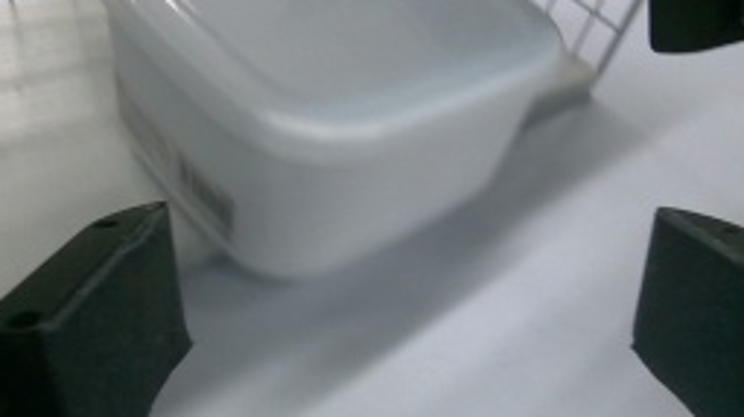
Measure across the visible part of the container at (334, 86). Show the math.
Real size ≈ 14.4 cm
Opposite edges: (127, 123), (559, 34)
Size in pixels = √((559 - 127)² + (123 - 34)²) = 441 px
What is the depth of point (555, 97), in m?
0.317
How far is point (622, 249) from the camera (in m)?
0.266
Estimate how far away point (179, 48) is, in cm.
16.5
